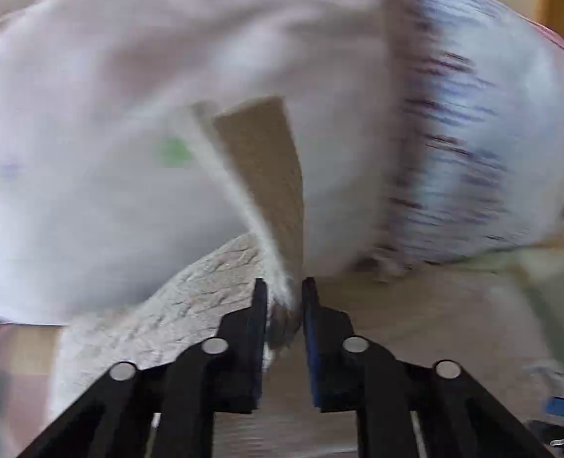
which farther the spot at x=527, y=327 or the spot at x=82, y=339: spot at x=527, y=327
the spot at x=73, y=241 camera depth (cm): 23
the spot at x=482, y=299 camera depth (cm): 34
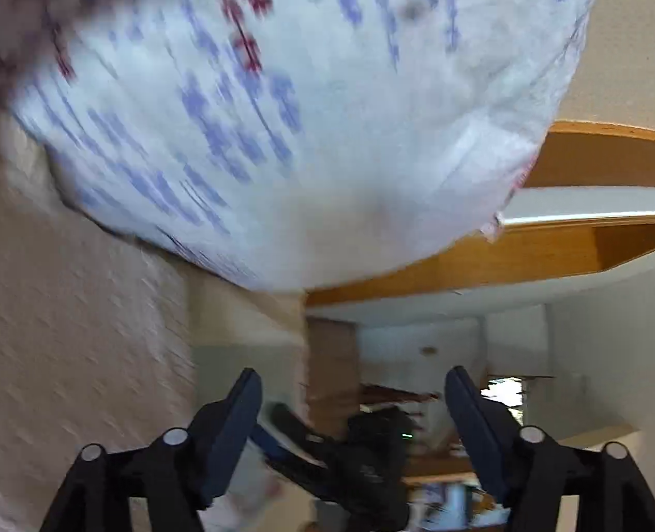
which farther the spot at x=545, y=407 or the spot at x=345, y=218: spot at x=545, y=407
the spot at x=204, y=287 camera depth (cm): 33
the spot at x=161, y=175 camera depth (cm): 16
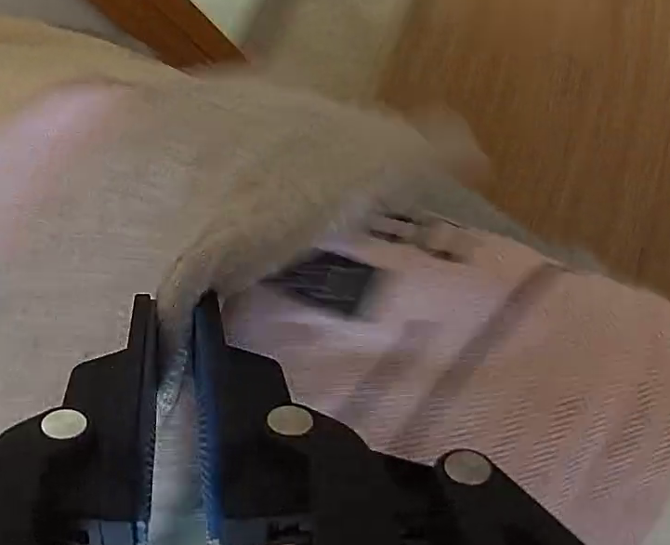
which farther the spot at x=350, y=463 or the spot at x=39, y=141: spot at x=39, y=141
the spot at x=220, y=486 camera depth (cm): 8
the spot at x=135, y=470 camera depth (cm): 7
